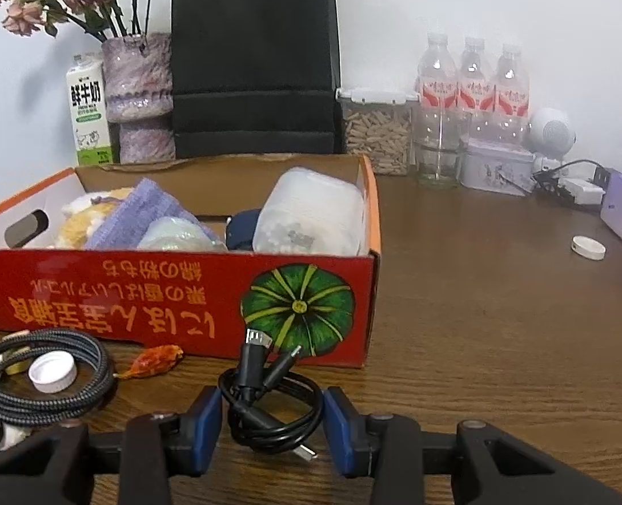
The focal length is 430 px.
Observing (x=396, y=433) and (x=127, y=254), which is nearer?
(x=396, y=433)

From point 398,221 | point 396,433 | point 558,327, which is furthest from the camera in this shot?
point 398,221

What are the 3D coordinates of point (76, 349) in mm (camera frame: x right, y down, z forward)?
(-141, 57, 224)

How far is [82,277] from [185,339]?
0.07 m

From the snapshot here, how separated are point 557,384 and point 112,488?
243mm

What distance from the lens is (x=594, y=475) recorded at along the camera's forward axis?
153mm

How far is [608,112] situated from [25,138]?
120.4cm

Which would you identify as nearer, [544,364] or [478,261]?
[544,364]

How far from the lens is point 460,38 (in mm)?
601

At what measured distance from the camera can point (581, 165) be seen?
624 millimetres

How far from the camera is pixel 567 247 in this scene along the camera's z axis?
39.5 centimetres

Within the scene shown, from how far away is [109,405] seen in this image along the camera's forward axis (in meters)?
0.20

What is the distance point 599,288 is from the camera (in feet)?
1.04

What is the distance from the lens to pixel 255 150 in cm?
62.2

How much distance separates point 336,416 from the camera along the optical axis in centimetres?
10.7

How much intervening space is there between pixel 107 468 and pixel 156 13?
0.79 m

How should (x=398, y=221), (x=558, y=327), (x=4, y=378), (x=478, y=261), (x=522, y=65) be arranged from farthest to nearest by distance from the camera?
(x=522, y=65) > (x=398, y=221) > (x=478, y=261) > (x=558, y=327) > (x=4, y=378)

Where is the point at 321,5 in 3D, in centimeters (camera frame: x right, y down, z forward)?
(2.2, -34.2, 51.5)

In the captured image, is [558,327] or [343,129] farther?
[343,129]

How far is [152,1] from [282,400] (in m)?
0.74

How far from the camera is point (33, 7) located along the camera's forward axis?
0.48 meters

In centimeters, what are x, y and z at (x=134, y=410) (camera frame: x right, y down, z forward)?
(-9.1, 8.1, 19.6)

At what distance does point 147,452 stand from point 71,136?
2.980 ft
